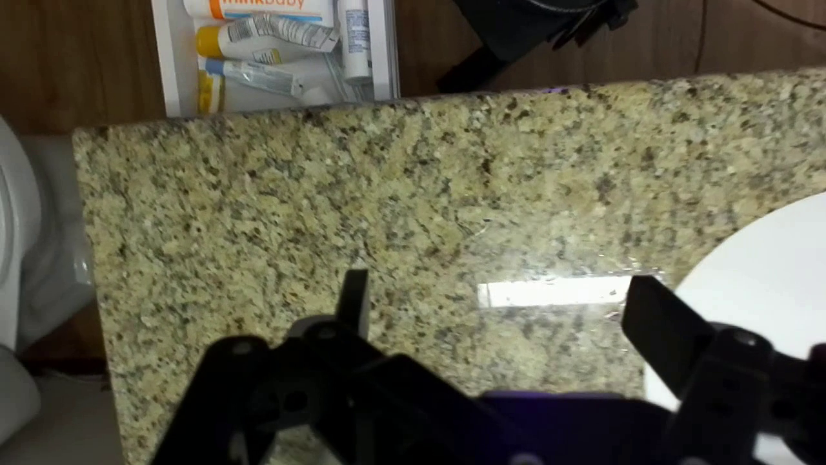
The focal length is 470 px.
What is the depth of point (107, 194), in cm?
46.5
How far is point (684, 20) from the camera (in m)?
1.18
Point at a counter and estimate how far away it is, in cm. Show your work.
Pixel: (257, 200)
Edges: (97, 298), (747, 224)
Size in the image = √((747 − 97)² + (298 − 224)²) = 654 px
True size ≈ 62.2 cm
Distance = focal length × true size ÷ size in the image = 470 × 62.2 ÷ 654 = 44.7 cm
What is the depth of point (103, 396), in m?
1.39
